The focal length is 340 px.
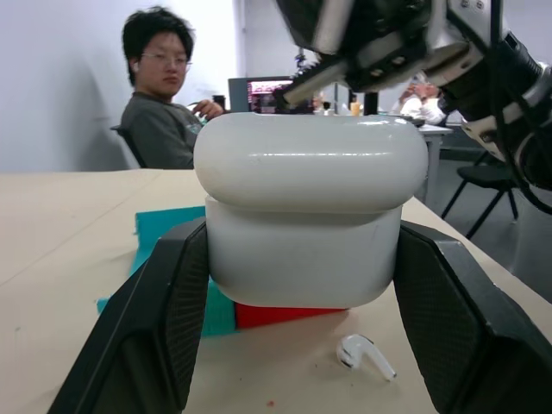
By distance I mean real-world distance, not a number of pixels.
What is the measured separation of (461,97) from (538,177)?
0.099 m

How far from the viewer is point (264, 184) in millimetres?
75

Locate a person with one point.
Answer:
[165, 96]

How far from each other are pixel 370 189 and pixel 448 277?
24mm

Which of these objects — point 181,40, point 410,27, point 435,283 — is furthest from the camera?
point 181,40

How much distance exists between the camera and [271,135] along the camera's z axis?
0.077m

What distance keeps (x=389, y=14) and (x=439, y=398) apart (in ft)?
0.523

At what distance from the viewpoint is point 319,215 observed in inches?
3.22

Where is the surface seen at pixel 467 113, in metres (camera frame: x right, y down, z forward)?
(0.167, -0.084, 0.291)

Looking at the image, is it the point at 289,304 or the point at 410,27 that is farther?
the point at 410,27

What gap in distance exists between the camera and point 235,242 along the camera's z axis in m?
0.084

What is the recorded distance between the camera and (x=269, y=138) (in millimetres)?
77

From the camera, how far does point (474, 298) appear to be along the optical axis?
0.200ft

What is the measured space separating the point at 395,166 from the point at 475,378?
0.143 ft

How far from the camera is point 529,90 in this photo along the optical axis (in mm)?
265

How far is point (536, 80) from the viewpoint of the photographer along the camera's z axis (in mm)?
264

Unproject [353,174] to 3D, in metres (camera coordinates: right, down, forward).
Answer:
(0.017, -0.008, 0.074)

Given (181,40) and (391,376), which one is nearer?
(391,376)
